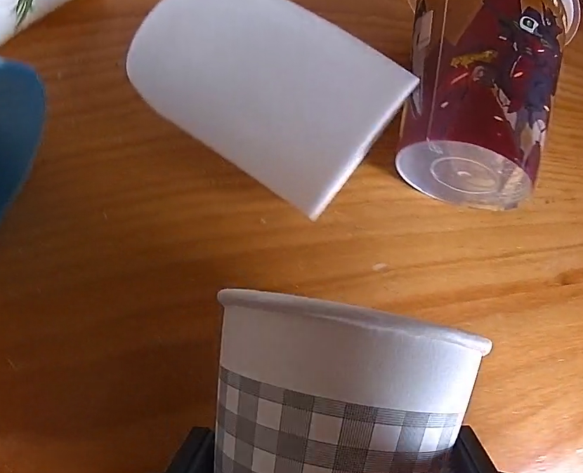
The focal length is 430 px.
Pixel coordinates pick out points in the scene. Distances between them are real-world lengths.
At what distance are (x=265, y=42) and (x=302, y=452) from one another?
4.47 inches

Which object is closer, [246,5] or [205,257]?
[246,5]

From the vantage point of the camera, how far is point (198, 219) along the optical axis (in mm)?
157

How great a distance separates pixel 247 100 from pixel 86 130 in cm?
7.9

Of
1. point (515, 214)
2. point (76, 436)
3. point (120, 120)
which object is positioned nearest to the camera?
point (76, 436)

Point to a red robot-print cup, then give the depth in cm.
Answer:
(489, 85), 13.5 cm

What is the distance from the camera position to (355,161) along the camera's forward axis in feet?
0.395

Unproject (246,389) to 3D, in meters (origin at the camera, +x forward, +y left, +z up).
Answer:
(0.079, 0.009, -0.029)

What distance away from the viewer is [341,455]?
0.234ft

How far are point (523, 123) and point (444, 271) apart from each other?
0.232 ft

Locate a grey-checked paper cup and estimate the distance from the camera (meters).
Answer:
(333,472), 0.071 meters

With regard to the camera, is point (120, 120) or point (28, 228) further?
point (120, 120)

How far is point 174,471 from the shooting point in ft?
0.273

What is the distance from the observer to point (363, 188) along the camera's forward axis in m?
0.176

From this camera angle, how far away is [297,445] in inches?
2.86

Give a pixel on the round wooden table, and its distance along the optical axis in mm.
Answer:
[572, 277], 191 mm

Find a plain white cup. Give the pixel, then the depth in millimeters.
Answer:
(272,85), 122 millimeters

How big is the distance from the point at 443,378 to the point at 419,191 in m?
0.119

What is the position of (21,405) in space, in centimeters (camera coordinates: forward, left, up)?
(12.0, 9.6, -5.2)

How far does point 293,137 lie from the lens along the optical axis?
12.2cm

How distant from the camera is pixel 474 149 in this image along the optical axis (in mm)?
135
